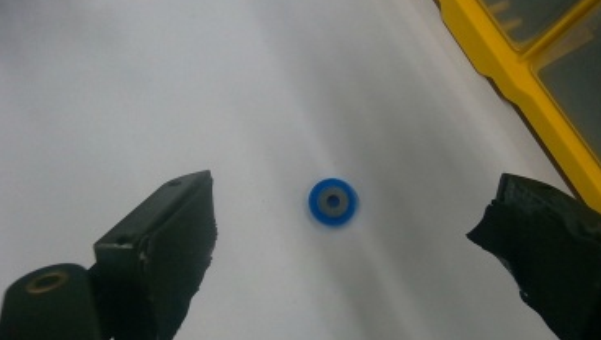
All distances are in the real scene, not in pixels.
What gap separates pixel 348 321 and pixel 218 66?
0.600ft

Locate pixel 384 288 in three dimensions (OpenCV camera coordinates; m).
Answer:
(0.050, 0.070, 0.208)

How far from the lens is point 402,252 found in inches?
8.39

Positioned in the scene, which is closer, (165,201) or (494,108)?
(165,201)

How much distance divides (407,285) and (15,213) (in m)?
0.239

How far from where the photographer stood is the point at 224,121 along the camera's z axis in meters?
0.233

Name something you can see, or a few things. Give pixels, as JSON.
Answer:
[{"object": "blue ring", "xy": [332, 201]}]

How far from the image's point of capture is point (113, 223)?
0.217 m

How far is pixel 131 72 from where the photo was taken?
9.51 inches

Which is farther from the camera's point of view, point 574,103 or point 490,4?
point 490,4

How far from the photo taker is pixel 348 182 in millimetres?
224

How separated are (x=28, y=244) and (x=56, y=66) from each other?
0.116 meters

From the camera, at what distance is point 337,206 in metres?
0.216

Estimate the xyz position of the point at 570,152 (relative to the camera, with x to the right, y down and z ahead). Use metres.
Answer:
(0.163, -0.010, 0.206)

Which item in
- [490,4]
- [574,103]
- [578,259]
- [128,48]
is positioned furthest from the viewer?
[128,48]

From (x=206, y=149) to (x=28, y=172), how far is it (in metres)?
0.109

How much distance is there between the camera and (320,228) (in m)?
0.217

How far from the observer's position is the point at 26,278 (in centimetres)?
6.4
